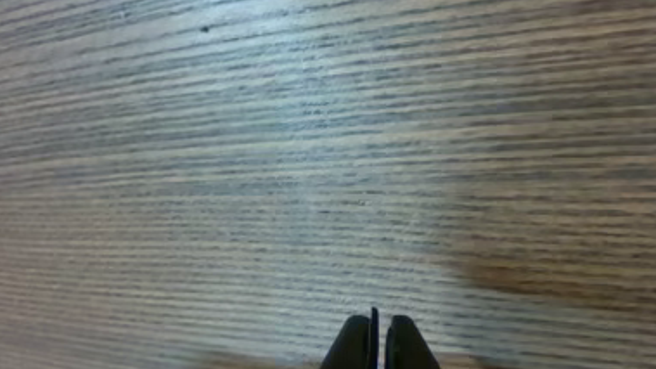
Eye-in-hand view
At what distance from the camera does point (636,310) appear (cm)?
9.3 centimeters
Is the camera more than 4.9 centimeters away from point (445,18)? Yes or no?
Yes
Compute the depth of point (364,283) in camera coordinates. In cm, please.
11.9 centimeters
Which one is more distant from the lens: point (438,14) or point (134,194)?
Point (134,194)
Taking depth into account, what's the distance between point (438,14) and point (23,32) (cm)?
11.2 centimeters
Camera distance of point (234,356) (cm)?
14.3 centimeters
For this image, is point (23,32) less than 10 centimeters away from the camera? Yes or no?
No
